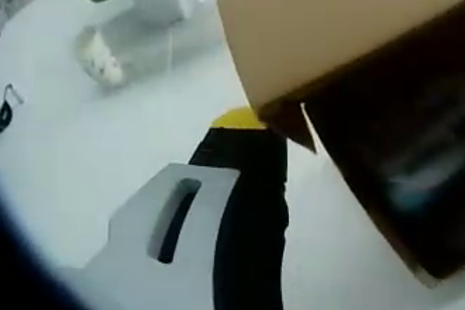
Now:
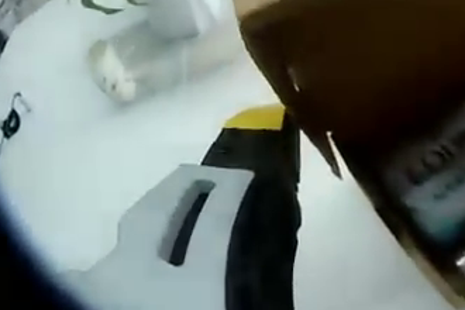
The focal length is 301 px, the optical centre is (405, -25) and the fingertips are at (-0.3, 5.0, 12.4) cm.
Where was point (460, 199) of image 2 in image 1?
[430, 173]
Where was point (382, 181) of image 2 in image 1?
[354, 155]
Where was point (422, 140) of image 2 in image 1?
[394, 115]
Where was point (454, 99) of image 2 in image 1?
[429, 76]
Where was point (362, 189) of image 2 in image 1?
[332, 159]
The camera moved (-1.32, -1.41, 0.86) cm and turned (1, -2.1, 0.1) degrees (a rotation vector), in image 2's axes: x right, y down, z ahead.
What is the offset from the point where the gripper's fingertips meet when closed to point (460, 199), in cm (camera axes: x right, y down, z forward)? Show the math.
In image 1: (430, 173)
Lens distortion: too large to triangulate
Depth ≈ 16.0 cm
Right of the camera ≈ 3.7 cm
Down from the camera ≈ 15.3 cm
Offset = (right, down, depth) − fingertips = (3.7, 15.3, 16.0) − (-0.3, 5.0, 12.4) = (4.0, 10.3, 3.6) cm
If I closed now, would that point be between the fingertips? no
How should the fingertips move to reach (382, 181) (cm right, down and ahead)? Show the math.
In image 1: (354, 155)
Lens distortion: too large to triangulate
Depth ≈ 17.7 cm
Right of the camera ≈ -1.7 cm
Down from the camera ≈ 14.7 cm
Offset = (right, down, depth) − fingertips = (-1.7, 14.7, 17.7) − (-0.3, 5.0, 12.4) = (-1.4, 9.7, 5.3) cm
If I closed now, would that point be between the fingertips? no
